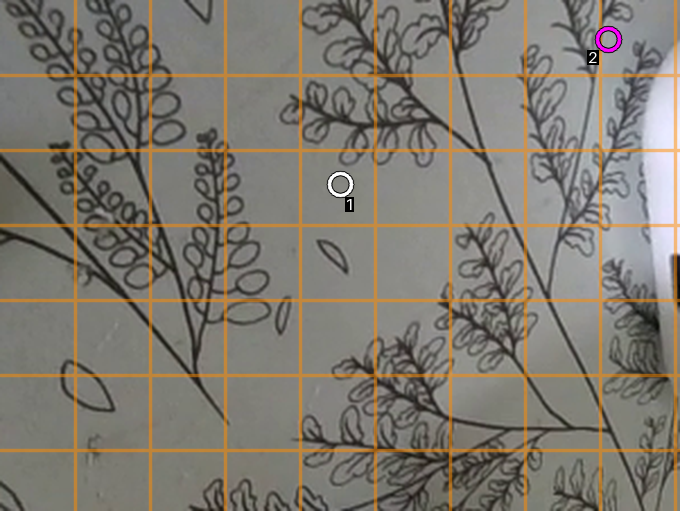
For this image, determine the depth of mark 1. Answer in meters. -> Around 0.09 m.
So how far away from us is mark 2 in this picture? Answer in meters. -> Around 0.10 m.
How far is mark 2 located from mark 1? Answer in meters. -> Around 0.04 m.
